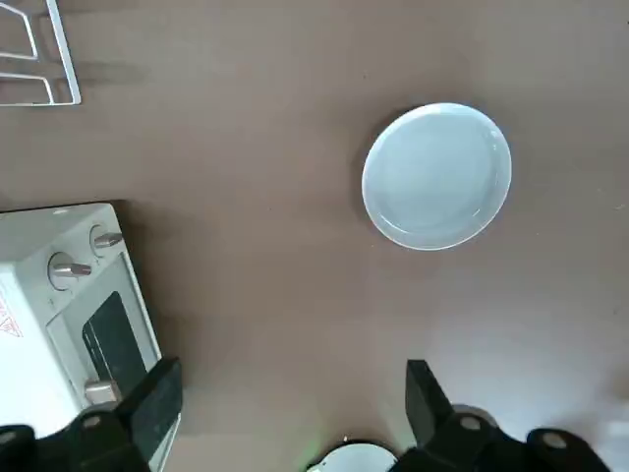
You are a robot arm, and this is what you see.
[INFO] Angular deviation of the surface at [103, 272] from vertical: 1°
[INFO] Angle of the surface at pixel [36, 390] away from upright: 90°
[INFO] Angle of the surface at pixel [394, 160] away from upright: 86°
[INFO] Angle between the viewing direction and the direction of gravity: 22°
